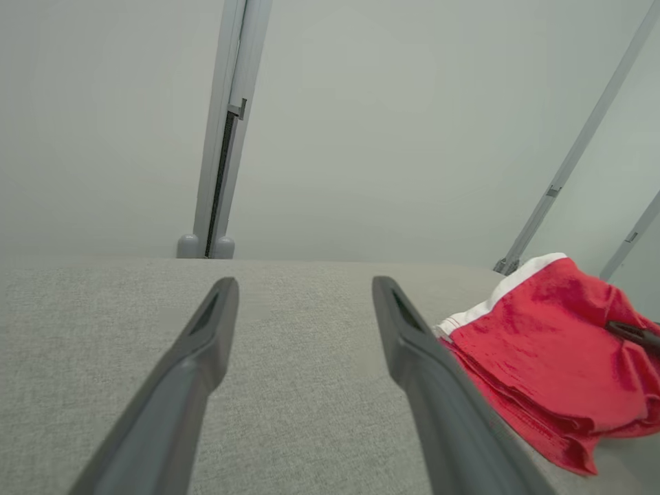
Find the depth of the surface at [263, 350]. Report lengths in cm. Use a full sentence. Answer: The range from the camera to the surface at [263, 350] is 23.9 cm.
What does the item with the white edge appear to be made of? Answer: It appears to be made of fabric.
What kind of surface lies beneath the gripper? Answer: A flat, light grey surface
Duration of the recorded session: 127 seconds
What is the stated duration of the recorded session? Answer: 127 seconds
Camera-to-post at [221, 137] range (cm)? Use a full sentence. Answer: The distance between the camera and the post at [221, 137] comes out to 58.4 cm.
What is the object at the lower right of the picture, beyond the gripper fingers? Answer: It is a folded red cloth with a white band along one edge.
